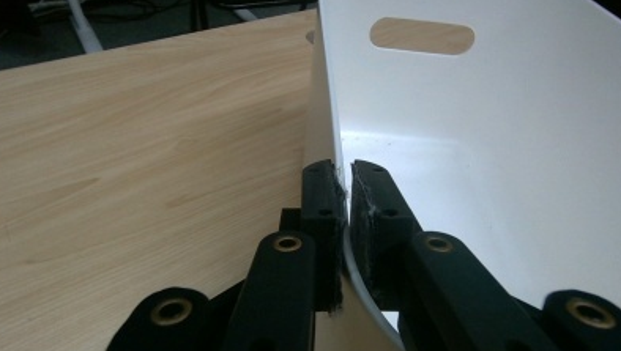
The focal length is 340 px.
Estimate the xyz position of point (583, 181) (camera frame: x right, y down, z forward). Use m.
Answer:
(0.176, 0.004, 0.219)

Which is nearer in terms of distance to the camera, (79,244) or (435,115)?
(79,244)

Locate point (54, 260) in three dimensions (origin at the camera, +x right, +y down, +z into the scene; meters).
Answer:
(-0.167, 0.055, 0.220)

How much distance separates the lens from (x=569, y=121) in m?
0.231

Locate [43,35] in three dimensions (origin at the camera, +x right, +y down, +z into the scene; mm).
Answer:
(-1180, -620, 1508)

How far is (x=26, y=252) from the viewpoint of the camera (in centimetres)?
22.1

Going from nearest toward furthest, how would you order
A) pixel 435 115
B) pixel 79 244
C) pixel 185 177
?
pixel 79 244 → pixel 185 177 → pixel 435 115

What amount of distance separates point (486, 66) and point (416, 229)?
0.250 meters

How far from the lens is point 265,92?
37.0 cm

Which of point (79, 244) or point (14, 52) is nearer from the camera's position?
point (79, 244)

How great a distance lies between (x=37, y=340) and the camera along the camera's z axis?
0.188 meters

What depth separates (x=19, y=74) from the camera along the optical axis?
349mm

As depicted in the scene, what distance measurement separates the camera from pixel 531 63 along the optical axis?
25.1 centimetres

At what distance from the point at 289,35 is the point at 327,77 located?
34.8 cm

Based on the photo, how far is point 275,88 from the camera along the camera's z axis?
14.83 inches

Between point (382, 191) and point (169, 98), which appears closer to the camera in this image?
point (382, 191)

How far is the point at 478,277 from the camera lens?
61mm

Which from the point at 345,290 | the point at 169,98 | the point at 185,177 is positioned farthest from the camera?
the point at 169,98

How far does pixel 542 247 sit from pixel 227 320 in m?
0.248

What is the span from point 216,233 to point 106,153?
128 millimetres

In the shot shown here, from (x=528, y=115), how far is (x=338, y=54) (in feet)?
0.501

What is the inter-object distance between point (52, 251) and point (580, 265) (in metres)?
0.342

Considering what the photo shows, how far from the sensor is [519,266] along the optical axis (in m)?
0.239
